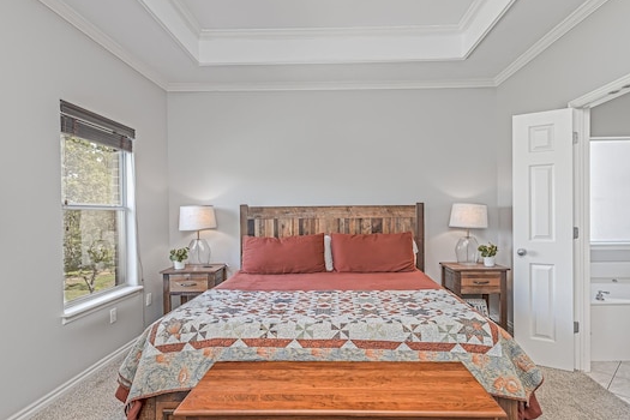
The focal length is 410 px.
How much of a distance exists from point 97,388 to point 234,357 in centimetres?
146

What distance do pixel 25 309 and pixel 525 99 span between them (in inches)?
167

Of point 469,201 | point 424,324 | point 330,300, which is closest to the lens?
point 424,324

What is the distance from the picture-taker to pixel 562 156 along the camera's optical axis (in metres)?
3.15

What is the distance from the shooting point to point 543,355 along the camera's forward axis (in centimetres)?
323

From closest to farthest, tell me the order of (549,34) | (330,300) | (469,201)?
(330,300)
(549,34)
(469,201)

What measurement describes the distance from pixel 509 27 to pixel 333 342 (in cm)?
275

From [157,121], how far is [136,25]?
131cm

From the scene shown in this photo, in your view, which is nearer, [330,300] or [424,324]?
[424,324]

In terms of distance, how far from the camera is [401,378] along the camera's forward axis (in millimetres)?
1811

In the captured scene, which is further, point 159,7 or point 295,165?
point 295,165

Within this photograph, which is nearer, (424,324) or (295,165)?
(424,324)

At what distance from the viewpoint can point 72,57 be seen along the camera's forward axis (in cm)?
305

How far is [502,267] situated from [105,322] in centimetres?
355

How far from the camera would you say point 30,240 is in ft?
8.65

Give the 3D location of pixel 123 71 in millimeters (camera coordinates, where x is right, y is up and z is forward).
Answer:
(-1668, 1206, 3721)

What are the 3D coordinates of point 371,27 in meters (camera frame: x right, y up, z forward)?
(0.51, 1.64, 3.73)

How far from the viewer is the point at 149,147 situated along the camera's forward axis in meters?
4.22

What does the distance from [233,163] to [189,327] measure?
260 cm

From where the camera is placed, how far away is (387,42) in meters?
3.85

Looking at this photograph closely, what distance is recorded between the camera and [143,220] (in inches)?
160

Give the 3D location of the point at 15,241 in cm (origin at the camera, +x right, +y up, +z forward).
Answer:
(-176, -19, 251)

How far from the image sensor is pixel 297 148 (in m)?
4.53
